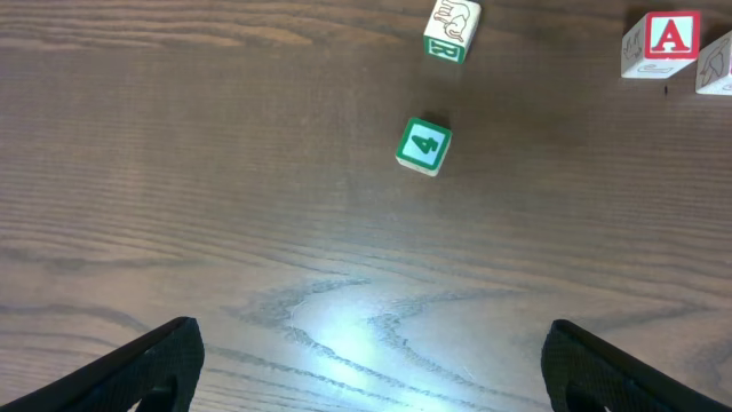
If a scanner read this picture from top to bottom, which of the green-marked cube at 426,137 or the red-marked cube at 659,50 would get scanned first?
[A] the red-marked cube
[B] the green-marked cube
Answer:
[A] the red-marked cube
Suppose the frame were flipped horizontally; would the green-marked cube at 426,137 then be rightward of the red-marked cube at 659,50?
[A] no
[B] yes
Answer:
[B] yes
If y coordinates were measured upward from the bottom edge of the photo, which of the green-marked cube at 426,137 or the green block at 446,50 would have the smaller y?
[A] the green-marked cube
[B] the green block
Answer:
[A] the green-marked cube
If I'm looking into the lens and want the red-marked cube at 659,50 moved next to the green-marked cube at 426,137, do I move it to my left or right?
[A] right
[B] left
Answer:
[A] right
